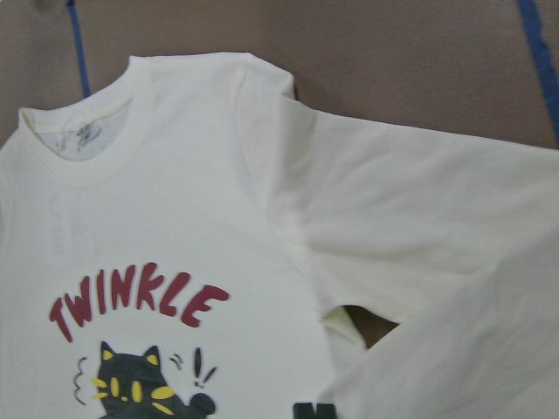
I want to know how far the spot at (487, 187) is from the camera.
Somewhere near 26.9 cm.
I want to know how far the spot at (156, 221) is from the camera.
Somewhere near 38.5 cm.
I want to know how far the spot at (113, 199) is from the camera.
Somewhere near 41.0 cm.
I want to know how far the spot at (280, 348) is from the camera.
Somewhere near 32.2 cm.
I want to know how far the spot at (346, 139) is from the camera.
Somewhere near 31.0 cm.
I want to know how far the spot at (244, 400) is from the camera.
Somewhere near 33.8 cm.
